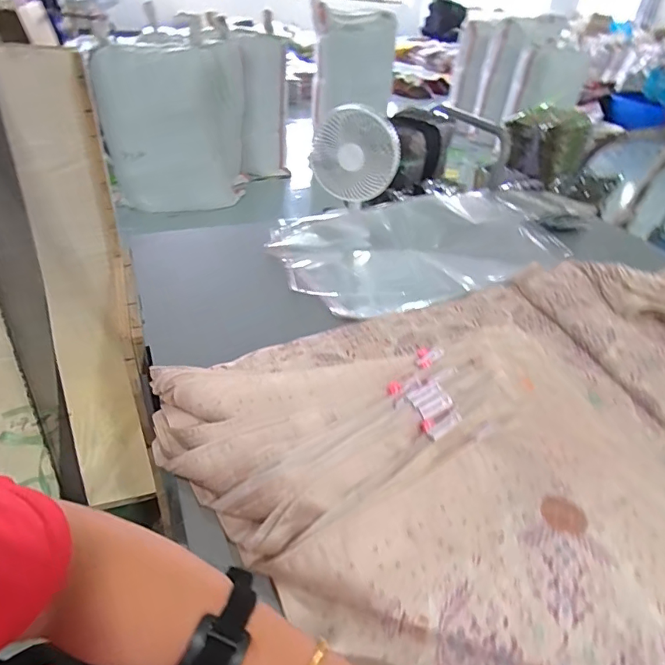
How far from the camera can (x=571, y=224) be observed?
111.1 centimetres

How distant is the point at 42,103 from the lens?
704 millimetres

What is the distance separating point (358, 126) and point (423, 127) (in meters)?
0.435

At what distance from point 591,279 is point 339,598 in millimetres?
751

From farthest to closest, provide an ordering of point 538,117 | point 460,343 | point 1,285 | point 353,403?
point 538,117, point 1,285, point 460,343, point 353,403

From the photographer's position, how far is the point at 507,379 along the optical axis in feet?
1.893

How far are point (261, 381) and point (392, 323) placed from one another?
0.249 metres

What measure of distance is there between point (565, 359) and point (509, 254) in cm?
50.3

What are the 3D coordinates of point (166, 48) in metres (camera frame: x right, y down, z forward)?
(-0.828, -1.422, 2.343)

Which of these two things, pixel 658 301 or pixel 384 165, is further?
pixel 384 165

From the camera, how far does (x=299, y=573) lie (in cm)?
42.2

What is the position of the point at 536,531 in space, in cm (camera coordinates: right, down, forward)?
(19.3, 18.9, 44.4)

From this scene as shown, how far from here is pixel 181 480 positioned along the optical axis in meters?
0.510

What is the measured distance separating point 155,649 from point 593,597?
36.0 cm

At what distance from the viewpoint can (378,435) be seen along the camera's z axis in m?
0.497

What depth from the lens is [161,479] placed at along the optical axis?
0.885 metres

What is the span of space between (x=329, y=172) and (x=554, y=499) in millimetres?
769

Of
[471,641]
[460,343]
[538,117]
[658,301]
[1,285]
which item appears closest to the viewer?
[471,641]

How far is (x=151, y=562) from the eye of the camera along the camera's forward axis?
31.4cm

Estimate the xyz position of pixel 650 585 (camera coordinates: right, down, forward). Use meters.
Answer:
(0.281, 0.223, 0.413)

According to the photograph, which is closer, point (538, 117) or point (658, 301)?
point (658, 301)

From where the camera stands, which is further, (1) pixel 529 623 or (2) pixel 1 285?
(2) pixel 1 285

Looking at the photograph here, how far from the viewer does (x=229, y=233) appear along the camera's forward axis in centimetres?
97.3
